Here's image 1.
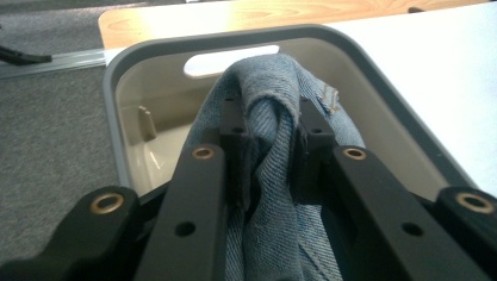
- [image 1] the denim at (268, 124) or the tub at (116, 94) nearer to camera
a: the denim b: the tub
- a: the denim
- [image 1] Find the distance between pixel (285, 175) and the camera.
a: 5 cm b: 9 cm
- b: 9 cm
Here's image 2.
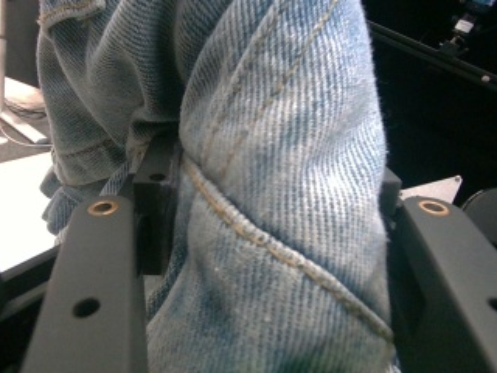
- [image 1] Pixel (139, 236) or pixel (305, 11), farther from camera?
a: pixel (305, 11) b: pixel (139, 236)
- a: pixel (305, 11)
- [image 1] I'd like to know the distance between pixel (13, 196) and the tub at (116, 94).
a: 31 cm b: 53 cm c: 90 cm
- c: 90 cm
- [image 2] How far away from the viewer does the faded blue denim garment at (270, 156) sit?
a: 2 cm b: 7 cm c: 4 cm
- b: 7 cm
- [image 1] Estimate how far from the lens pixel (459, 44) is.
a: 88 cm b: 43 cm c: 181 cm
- b: 43 cm
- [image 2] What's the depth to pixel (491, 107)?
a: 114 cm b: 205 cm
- a: 114 cm
